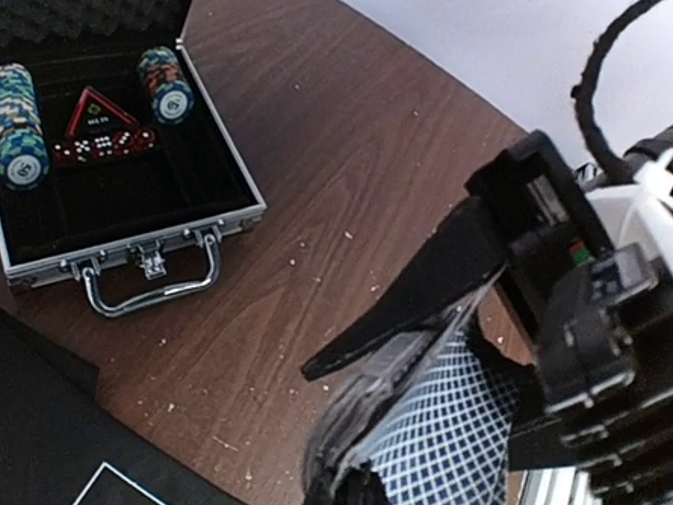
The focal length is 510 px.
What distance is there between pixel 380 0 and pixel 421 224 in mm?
437

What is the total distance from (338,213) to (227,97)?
0.548 feet

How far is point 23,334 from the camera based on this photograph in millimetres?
284

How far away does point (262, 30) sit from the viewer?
0.582 metres

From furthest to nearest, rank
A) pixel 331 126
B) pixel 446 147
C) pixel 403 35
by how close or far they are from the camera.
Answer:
pixel 403 35
pixel 446 147
pixel 331 126

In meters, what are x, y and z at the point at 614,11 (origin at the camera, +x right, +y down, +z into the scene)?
(0.391, -0.335, 0.585)

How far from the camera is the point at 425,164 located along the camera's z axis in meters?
0.569

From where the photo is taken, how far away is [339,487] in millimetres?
87

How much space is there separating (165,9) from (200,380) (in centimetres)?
33.2

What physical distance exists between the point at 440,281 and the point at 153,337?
259mm

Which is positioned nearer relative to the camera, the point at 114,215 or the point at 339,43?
the point at 114,215

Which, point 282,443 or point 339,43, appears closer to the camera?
point 282,443

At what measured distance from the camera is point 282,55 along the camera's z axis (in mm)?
571

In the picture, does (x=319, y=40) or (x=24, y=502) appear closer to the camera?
(x=24, y=502)

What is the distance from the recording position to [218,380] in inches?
13.52

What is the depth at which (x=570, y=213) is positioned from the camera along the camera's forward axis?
133 millimetres

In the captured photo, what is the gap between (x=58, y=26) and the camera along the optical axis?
0.370 meters

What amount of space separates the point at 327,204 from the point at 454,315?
34.2cm

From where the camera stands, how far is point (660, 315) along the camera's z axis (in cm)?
6.2

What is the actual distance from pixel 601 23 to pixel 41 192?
0.713 meters

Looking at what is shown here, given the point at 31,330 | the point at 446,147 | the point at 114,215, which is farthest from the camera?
the point at 446,147

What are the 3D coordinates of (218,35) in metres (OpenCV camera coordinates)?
(-0.138, -0.251, 0.543)

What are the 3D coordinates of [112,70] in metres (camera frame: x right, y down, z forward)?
(-0.208, -0.167, 0.420)
